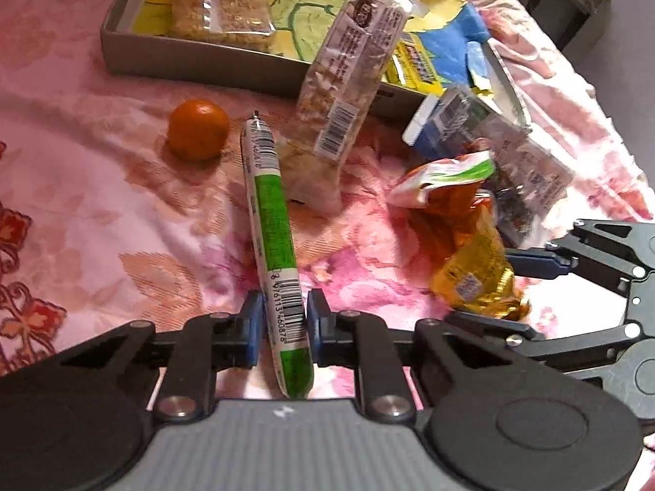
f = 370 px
Input: For a two-finger grasp, how wide is the small orange ball?
Options: 3.3 cm | 1.1 cm | 1.9 cm
Output: 3.3 cm
